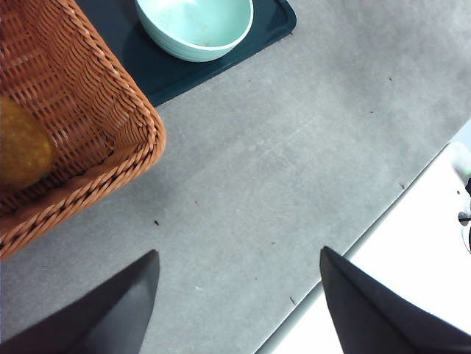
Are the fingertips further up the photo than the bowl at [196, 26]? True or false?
false

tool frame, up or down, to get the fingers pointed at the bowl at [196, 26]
up

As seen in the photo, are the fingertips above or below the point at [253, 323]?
above

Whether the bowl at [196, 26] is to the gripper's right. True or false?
false

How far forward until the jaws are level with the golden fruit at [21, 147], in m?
0.124m

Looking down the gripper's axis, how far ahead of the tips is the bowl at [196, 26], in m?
0.315m

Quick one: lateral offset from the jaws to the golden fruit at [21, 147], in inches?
left: 6.1in

